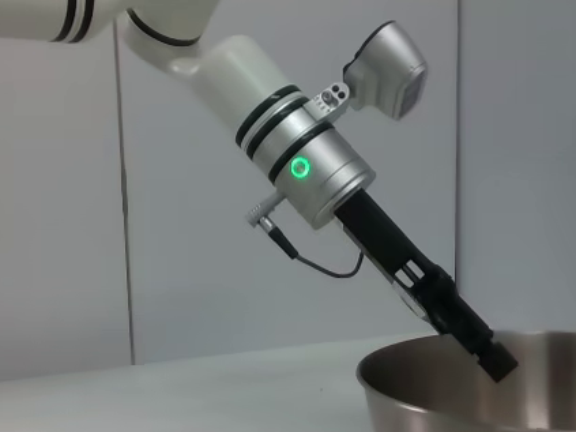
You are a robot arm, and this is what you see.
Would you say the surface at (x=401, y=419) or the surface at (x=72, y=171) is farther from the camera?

Comparing the surface at (x=401, y=419) with the surface at (x=72, y=171), the object at greater depth is the surface at (x=72, y=171).

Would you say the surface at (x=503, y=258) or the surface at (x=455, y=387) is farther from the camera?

Comparing the surface at (x=503, y=258) with the surface at (x=455, y=387), the object at greater depth is the surface at (x=503, y=258).

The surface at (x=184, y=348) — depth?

Judging by eye, the surface at (x=184, y=348) is 35.7 in from the camera.

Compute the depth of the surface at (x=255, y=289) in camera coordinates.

From where the picture was taken, the surface at (x=255, y=289) is about 36.8 in away.

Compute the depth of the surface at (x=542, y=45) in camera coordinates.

Seen from the camera, the surface at (x=542, y=45) lies at a depth of 34.4 in.

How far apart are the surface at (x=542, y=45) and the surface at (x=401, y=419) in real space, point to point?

From the surface at (x=542, y=45) to the surface at (x=401, y=419) it is 22.5 in.

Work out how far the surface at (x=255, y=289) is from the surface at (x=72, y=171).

The real-world distance between the surface at (x=255, y=289) and the surface at (x=72, y=171) is approximately 9.5 in.

